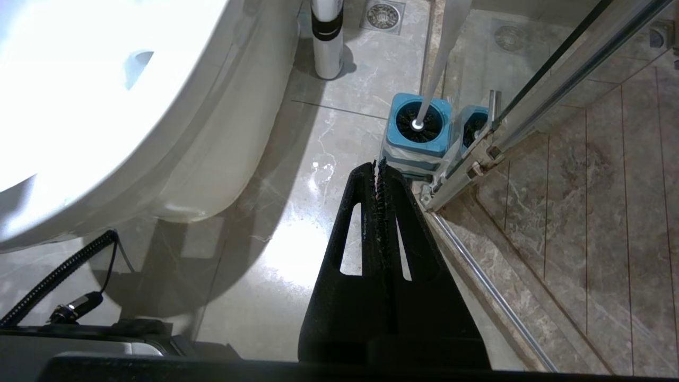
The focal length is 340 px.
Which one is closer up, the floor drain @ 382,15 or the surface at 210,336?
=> the surface at 210,336
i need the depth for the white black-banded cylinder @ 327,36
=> 656 millimetres
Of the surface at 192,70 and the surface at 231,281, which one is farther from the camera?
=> the surface at 231,281
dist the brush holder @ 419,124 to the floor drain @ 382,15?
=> 444 millimetres
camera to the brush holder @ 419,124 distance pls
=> 571 millimetres
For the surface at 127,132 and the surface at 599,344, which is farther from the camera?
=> the surface at 599,344
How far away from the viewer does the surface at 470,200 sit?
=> 676 millimetres
